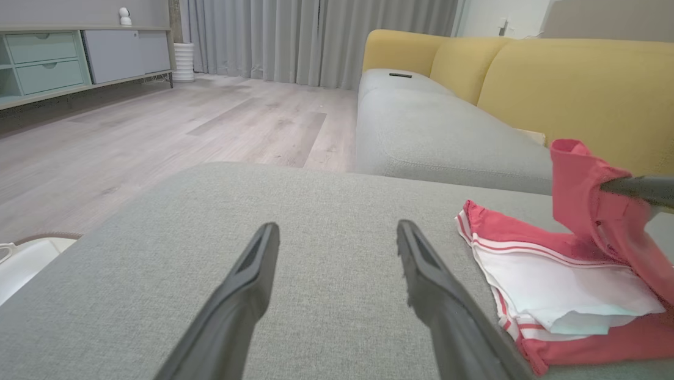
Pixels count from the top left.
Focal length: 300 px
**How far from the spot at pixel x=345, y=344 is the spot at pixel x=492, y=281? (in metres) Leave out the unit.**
0.154

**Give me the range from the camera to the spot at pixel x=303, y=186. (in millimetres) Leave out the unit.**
441

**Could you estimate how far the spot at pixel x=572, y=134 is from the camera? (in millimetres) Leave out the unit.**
878

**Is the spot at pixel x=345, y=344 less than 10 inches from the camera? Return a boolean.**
true

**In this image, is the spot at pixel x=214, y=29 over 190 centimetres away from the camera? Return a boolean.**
true

